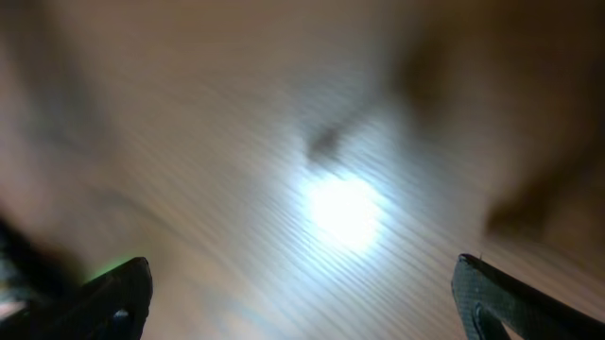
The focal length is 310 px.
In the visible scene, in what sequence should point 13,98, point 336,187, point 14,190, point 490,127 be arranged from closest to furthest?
point 490,127 → point 336,187 → point 13,98 → point 14,190

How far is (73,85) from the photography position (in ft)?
0.643

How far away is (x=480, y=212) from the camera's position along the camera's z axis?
0.343 ft

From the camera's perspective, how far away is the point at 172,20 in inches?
5.48

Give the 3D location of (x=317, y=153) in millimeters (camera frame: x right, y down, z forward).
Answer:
(7, -6, 127)

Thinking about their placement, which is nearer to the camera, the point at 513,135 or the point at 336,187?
the point at 513,135

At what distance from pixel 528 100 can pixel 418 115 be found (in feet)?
0.100

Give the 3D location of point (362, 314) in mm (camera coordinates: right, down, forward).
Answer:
(30, 69, 145)

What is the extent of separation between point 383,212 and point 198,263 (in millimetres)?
130

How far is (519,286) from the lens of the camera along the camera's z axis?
7.1 centimetres

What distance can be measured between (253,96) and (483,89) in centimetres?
8.6

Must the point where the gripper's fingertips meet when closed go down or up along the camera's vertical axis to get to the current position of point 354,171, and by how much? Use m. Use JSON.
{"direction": "up", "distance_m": 0.034}

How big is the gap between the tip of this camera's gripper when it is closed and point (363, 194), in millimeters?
46

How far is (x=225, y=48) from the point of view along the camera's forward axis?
5.16 inches

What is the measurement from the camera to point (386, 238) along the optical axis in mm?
125

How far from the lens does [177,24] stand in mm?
139

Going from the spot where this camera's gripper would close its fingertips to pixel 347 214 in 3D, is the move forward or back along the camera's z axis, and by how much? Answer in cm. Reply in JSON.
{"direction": "forward", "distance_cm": 3.6}

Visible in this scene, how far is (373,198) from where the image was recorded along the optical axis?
0.122 metres

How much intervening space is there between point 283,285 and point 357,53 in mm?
122

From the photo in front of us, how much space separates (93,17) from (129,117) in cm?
5.5

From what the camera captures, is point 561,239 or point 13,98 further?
point 13,98

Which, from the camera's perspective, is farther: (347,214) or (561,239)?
(347,214)

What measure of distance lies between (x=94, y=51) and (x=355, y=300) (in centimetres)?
19.6

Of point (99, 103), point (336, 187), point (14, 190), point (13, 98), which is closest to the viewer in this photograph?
point (336, 187)

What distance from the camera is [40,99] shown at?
0.222 metres

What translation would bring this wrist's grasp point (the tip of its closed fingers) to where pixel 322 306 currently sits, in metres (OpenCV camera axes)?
(0.012, 0.035, 0.061)

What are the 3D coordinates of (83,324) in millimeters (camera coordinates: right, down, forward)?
(-48, 34, 67)
